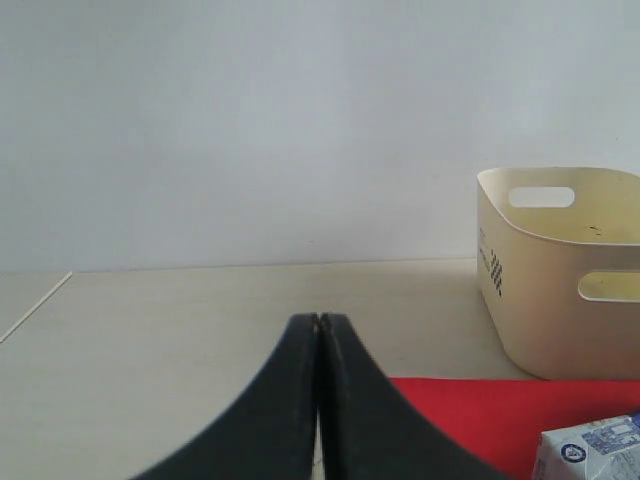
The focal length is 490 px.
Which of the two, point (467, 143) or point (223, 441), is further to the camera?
point (467, 143)

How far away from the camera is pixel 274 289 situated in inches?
23.89

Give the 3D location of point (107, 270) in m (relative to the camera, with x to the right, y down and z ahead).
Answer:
(-0.291, 0.073, 0.685)

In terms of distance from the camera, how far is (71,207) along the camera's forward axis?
0.646 meters

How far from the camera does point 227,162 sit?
61.6 cm

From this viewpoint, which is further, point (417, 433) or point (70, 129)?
point (70, 129)

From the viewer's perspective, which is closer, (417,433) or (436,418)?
(417,433)

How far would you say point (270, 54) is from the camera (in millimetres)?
565

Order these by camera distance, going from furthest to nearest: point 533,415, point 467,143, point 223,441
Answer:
point 467,143 > point 533,415 > point 223,441

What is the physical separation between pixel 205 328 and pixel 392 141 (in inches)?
12.13

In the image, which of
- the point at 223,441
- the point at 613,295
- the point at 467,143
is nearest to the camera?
the point at 223,441

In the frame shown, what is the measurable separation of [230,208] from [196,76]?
16.8 cm

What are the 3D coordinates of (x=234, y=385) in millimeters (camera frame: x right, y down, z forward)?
(-75, 150, 443)

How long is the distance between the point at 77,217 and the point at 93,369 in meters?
0.247

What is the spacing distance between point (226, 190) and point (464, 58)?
326 mm

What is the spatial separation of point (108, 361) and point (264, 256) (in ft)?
0.784

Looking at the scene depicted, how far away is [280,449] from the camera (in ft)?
0.211

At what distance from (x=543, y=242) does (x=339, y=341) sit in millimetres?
318

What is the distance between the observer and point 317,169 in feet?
2.024

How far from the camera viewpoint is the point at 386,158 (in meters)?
0.609

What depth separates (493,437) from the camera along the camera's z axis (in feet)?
1.157

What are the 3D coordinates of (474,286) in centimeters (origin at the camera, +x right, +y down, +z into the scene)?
(18.5, 8.1, 58.4)

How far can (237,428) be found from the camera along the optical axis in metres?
0.070
